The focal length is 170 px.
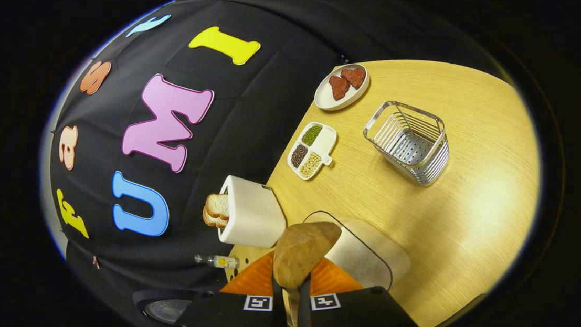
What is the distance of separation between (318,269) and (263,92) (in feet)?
2.21

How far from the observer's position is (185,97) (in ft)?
1.63

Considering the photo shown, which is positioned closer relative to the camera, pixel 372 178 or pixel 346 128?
pixel 372 178

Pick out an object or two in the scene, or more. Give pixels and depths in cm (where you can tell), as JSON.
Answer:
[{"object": "small bottle", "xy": [217, 261], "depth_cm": 52.5}, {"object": "white toaster", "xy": [249, 212], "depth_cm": 36.9}, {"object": "plate", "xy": [341, 81], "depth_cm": 43.5}, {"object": "rice box", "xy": [367, 254]}, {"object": "wire chopstick holder", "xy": [409, 141]}]

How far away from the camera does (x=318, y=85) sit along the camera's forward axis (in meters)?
0.70

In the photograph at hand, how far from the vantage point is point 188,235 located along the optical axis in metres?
0.63

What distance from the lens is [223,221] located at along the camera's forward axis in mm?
377

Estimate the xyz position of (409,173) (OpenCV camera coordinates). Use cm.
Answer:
(16.4, 1.2, 19.0)

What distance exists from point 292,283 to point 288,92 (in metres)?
0.72

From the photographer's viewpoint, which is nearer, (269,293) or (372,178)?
(269,293)

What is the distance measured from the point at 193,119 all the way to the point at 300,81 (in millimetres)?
480

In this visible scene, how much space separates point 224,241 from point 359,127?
45.8 centimetres

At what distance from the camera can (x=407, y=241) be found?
178 mm

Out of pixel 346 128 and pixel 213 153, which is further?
pixel 213 153

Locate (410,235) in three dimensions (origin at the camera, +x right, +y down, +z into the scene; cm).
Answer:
(17.7, 11.4, 17.9)

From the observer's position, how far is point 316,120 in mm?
513

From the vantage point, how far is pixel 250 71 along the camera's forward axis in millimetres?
571

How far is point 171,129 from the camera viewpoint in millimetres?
507
